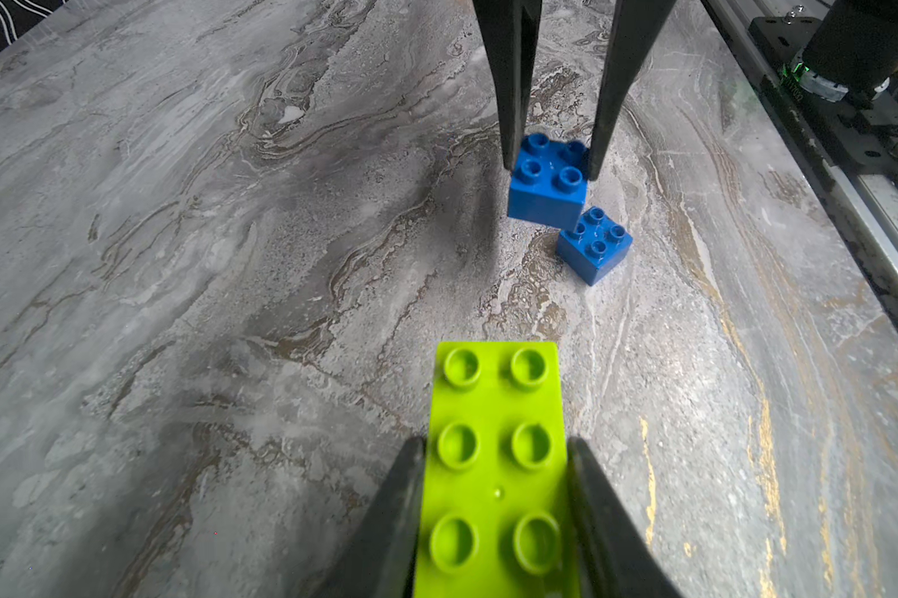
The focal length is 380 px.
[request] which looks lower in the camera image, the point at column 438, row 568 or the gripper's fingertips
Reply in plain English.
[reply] The point at column 438, row 568 is lower in the camera image.
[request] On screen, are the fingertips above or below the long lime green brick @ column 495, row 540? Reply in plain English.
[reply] In the picture, the fingertips are above the long lime green brick @ column 495, row 540.
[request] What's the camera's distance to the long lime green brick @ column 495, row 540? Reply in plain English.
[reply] Looking through the camera, the long lime green brick @ column 495, row 540 is about 76 millimetres away.
